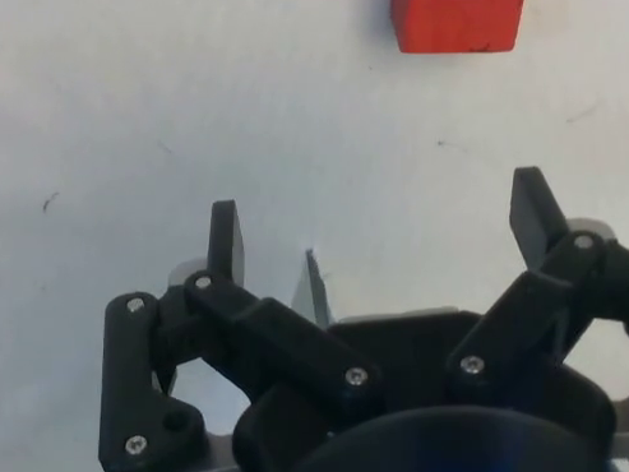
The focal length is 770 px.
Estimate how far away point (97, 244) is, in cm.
47.4
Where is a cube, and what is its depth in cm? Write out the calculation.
Position in the image: (458, 19)
Opposite edges: (392, 22), (519, 22)
Size in pixels = 519 - 392 = 127 px
True size ≈ 5.6 cm
Depth = focal length * true size / size in pixels = 770 * 5.6 / 127 = 34.0 cm
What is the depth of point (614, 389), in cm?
55.9
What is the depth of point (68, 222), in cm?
46.3
